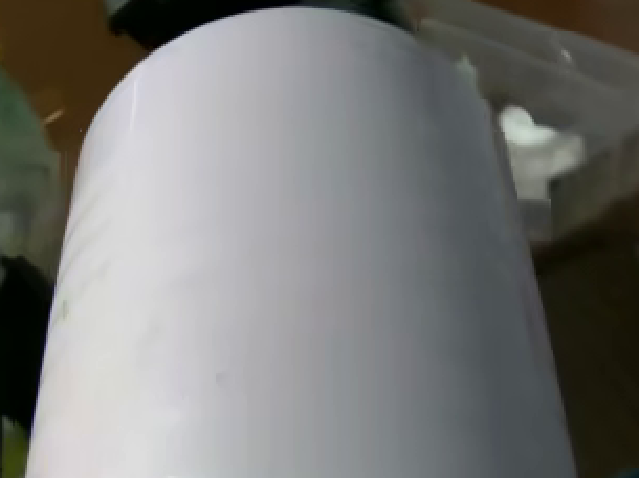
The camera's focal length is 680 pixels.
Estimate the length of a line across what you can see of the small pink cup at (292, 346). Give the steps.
Actual size ~ 5.7 cm
Endpoints: (47, 346), (549, 346)
Size in the image = 549 - 47 = 502 px
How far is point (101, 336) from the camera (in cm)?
7.0
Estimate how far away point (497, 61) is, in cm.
64.1
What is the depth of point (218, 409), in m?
0.060
